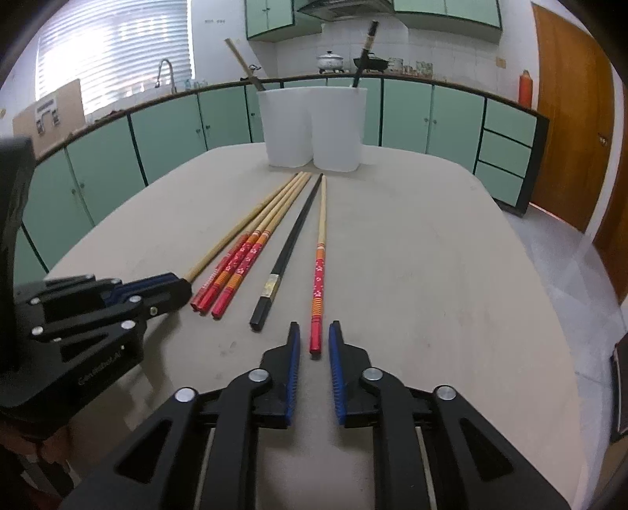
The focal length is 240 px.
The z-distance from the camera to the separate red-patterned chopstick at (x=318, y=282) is 0.152 m.
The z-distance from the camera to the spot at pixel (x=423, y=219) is 0.215 m.
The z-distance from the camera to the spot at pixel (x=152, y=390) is 0.098 m.
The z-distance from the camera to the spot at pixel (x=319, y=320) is 0.130 m.
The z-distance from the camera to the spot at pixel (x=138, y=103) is 1.172 m.
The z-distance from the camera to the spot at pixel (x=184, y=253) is 0.190 m.
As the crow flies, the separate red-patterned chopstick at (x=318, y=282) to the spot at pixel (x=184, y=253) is 0.125 m.
